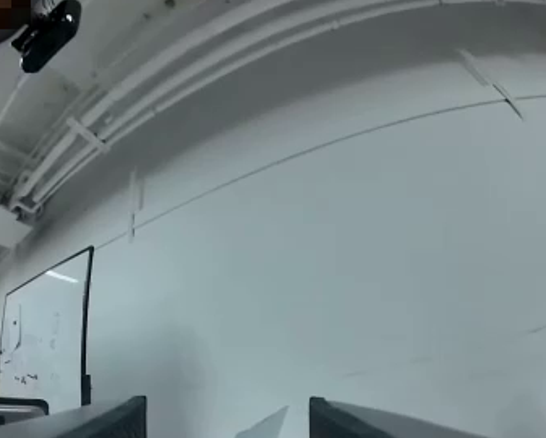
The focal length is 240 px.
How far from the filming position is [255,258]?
114.8 centimetres

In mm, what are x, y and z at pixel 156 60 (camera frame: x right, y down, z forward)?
(-618, -949, 1251)

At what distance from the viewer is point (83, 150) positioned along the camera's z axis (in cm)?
151.6

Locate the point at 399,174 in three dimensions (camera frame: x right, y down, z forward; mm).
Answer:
(579, -217, 1124)

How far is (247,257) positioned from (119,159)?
1807mm

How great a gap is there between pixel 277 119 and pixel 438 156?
3.012 ft

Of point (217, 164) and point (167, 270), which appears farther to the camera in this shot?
point (217, 164)

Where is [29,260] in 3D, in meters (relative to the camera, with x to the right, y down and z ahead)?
(-2.986, 0.353, 2.106)

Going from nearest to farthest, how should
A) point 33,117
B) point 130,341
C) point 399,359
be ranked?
point 399,359
point 130,341
point 33,117

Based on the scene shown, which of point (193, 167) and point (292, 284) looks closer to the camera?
point (292, 284)

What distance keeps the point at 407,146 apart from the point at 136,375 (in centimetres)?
185.5

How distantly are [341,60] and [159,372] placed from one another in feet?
7.44

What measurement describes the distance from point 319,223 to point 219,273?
54.0 cm

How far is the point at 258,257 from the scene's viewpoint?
114.7cm

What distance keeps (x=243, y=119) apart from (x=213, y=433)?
1.85 meters

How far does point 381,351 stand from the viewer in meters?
0.81

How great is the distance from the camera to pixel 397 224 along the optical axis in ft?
3.35

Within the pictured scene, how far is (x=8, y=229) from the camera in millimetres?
1885

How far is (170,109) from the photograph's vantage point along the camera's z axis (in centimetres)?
212.8

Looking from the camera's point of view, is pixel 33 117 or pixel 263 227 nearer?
pixel 263 227

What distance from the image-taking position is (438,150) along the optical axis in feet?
3.67

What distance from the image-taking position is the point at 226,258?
1.20m

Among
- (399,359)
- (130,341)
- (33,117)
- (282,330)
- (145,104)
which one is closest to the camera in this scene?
(399,359)
